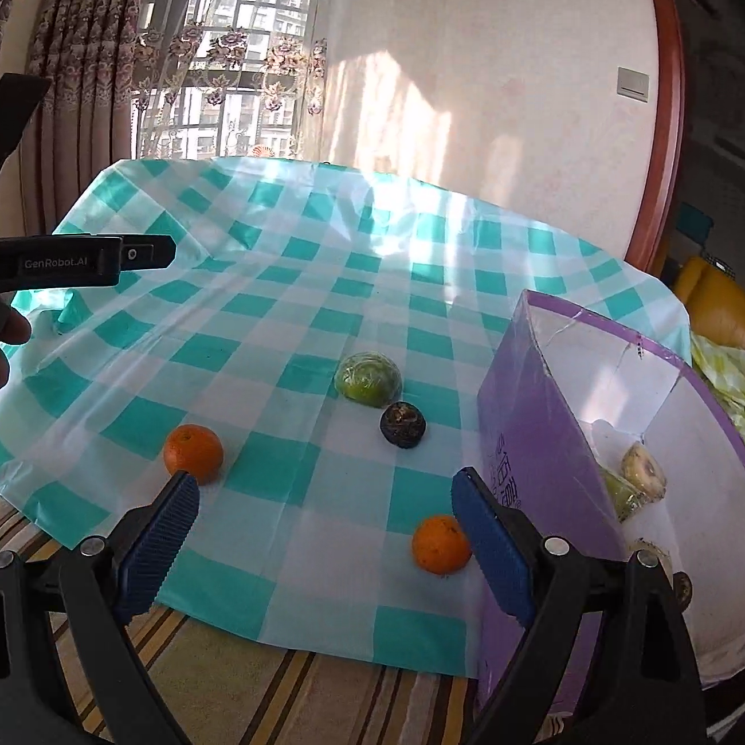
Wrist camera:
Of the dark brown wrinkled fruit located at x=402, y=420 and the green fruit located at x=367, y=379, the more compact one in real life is the dark brown wrinkled fruit.
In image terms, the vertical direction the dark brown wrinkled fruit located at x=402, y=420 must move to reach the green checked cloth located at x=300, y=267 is up.
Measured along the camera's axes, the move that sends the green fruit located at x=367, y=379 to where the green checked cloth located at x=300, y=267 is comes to 7.6 cm left, 18.0 cm up and 25.9 cm forward.
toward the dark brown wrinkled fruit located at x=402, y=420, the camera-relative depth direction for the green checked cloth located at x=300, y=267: closer
